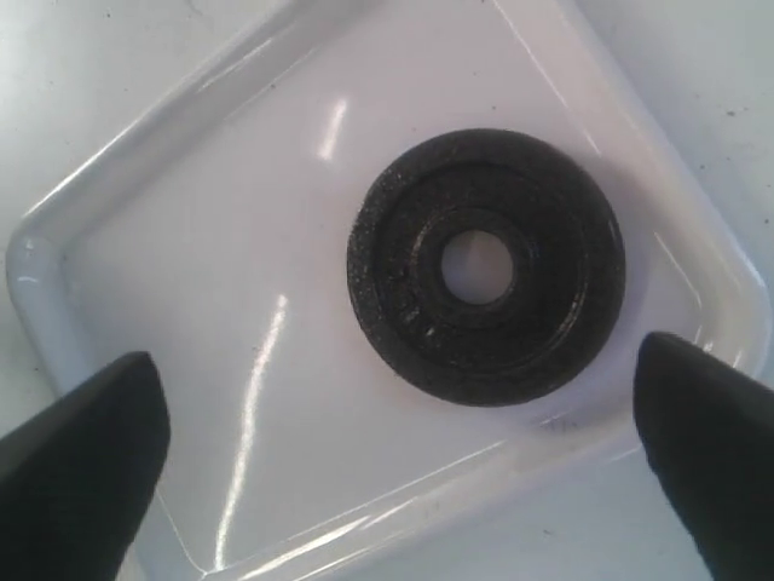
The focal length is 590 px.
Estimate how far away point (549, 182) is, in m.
0.193
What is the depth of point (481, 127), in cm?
22.0
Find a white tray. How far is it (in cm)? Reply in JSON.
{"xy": [218, 303], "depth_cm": 25.2}
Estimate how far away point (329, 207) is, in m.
0.238
